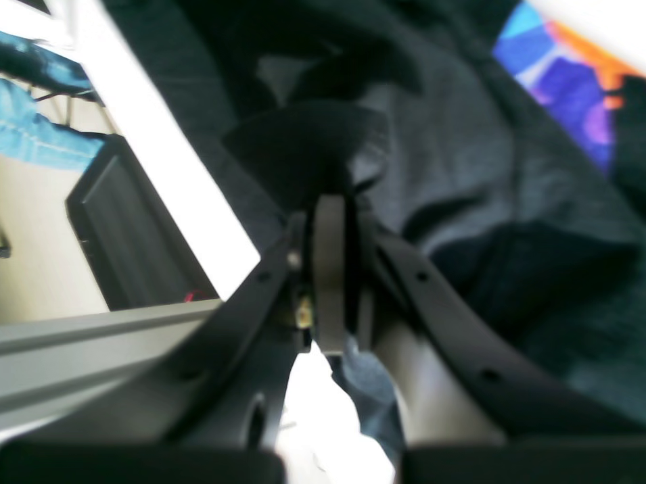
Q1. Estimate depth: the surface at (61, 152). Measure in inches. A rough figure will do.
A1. 44

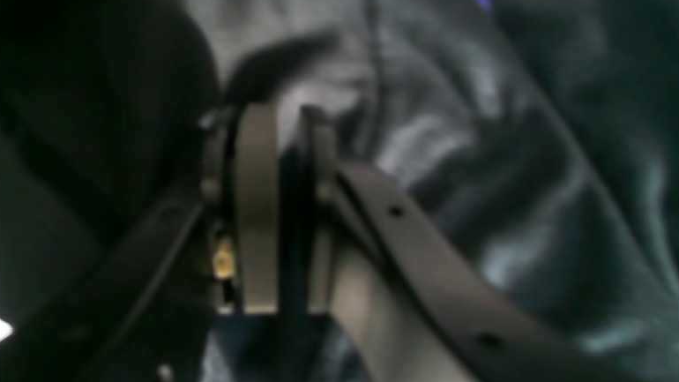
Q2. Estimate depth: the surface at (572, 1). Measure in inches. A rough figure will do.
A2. 5

